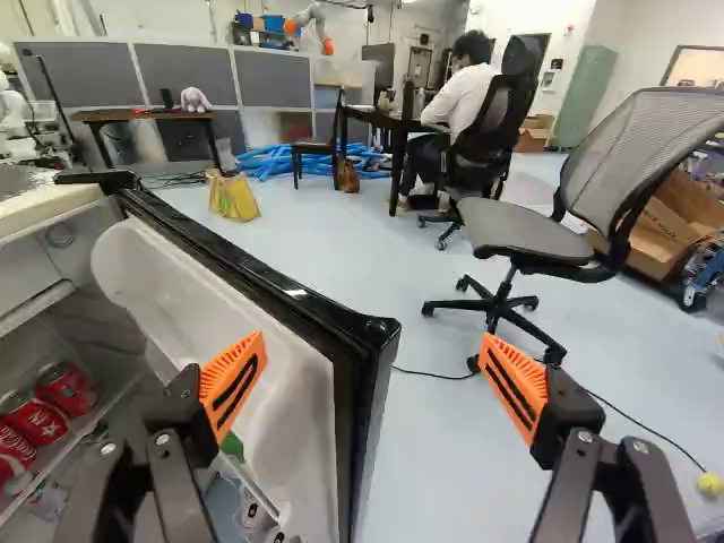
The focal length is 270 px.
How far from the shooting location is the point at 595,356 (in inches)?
49.61

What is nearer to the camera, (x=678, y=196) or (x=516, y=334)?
(x=516, y=334)

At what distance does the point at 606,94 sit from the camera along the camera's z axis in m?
4.920

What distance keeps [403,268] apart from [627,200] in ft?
3.698

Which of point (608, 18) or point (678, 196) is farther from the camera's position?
point (608, 18)

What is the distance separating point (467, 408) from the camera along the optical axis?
3.292 feet

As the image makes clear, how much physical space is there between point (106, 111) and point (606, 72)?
7459 mm

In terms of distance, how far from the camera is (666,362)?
1250 millimetres

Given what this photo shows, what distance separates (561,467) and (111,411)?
74.9 cm

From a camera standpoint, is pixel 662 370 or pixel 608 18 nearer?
pixel 662 370

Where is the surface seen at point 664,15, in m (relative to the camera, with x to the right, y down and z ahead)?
(4.642, -4.337, 3.908)

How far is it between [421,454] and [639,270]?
79.44 inches

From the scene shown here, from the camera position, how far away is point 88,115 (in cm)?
207.3

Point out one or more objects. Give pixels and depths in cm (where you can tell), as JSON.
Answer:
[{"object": "black-edged fridge door", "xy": [353, 322]}, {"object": "office chair", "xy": [526, 232], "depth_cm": 98.4}]

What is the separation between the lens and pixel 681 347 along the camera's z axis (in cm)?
133.3

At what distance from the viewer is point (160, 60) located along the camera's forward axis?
2.374 meters

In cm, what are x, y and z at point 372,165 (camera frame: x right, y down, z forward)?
(-2.9, -156.7, 353.9)

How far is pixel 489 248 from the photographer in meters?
0.882
